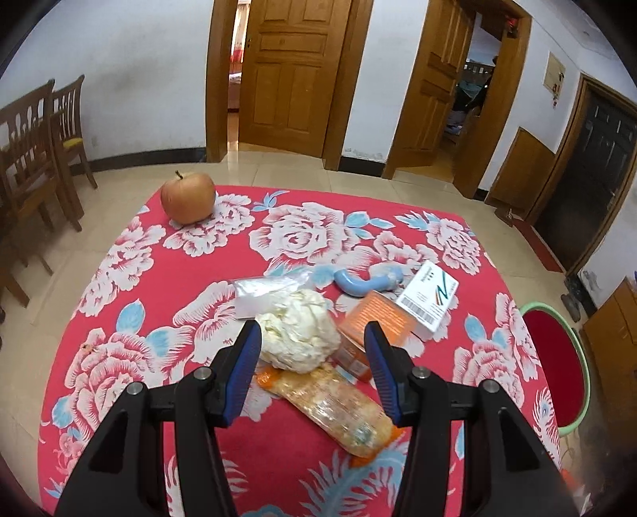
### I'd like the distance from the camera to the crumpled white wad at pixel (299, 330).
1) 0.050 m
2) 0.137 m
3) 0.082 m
2) 0.137 m

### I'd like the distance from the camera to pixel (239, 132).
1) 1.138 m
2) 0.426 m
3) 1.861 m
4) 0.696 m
3) 1.861 m

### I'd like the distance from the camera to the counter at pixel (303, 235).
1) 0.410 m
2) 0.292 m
2) 0.292 m

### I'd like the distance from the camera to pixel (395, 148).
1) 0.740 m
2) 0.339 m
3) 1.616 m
3) 1.616 m

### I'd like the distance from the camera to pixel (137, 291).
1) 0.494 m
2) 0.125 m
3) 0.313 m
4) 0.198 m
4) 0.198 m

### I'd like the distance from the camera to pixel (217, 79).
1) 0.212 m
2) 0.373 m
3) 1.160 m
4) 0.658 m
3) 1.160 m

